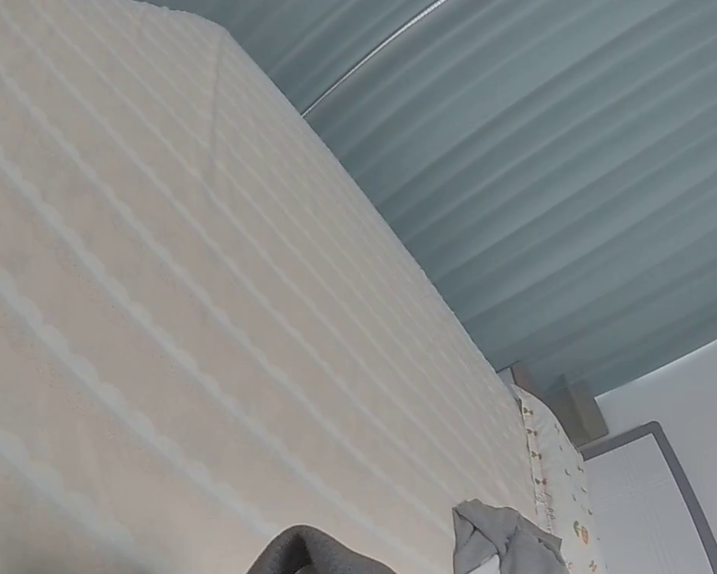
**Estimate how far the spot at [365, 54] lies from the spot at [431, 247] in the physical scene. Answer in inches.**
It's about 27.8 in.

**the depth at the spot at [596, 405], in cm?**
Roughly 158.2 cm from the viewpoint.

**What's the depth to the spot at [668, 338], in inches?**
57.5 in or so.

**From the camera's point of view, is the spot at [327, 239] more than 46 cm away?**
yes

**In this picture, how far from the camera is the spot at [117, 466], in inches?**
About 8.5 in from the camera.

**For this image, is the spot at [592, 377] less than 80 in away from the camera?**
yes

